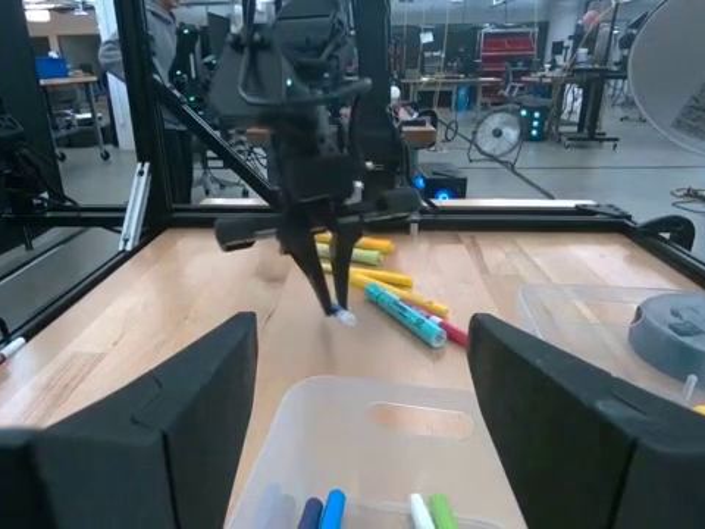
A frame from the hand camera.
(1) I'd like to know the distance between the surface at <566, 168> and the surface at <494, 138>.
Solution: 0.57 m
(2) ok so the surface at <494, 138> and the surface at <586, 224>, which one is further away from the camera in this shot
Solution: the surface at <494, 138>
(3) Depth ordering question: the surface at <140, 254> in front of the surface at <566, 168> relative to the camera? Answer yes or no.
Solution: yes
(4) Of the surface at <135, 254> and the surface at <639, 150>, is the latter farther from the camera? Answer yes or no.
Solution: yes
